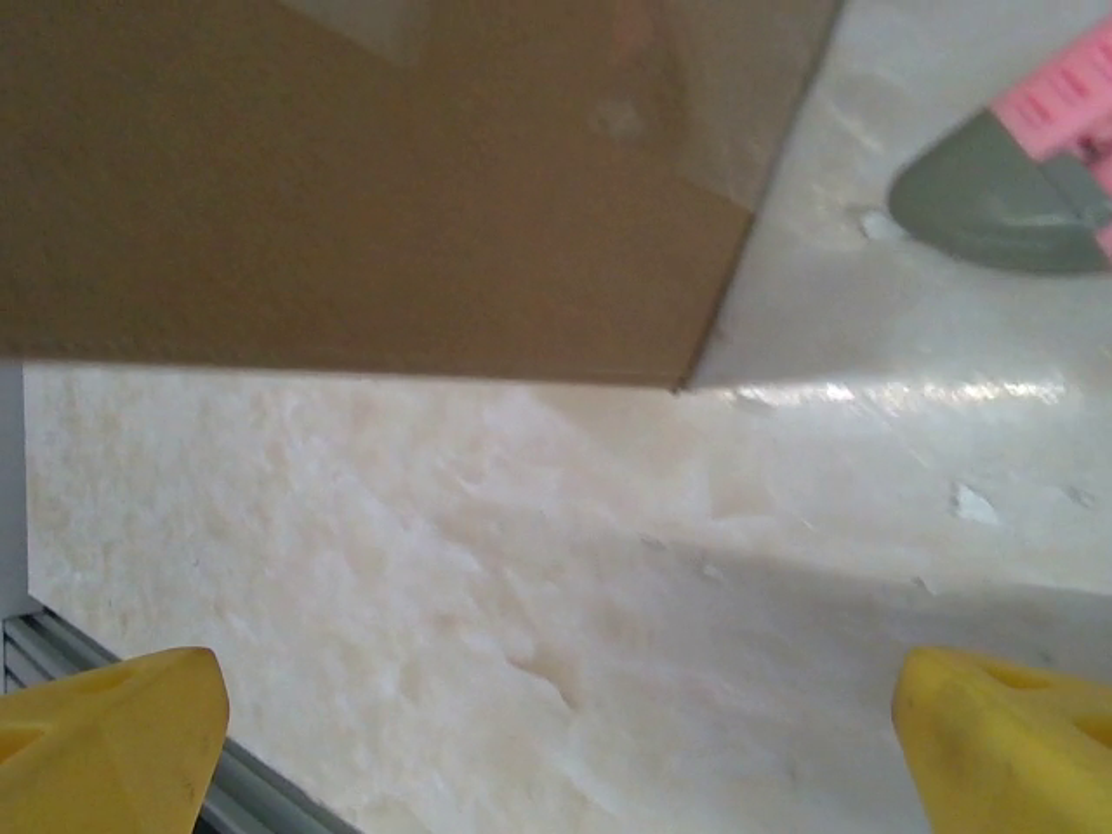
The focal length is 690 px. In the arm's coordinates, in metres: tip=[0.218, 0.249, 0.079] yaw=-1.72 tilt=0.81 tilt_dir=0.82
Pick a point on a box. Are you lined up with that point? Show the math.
Box: pixel (383, 174)
Spot straight below the gripper: (774, 581)
Error right in the image ≈ -0.011 m
Error up in the image ≈ 0.066 m
Image right, in the arm's axes = (cos(yaw), sin(yaw)) = (cos(-1.72), sin(-1.72)) = (-0.149, -0.989)
Image up, in the arm's axes = (-sin(yaw), cos(yaw)) = (0.989, -0.149)
Move = error right · image right + error up · image up = -0.011 · (-0.149, -0.989) + 0.066 · (0.989, -0.149) = (0.067, 0.001) m
Goal = tip + move = (0.218, 0.249) + (0.067, 0.001) = (0.285, 0.250) m
Distance to move = √(0.067² + 0.001²) = 0.067 m
Lined up (within 0.02 m)? 0.067 ≥ 0.02, so no
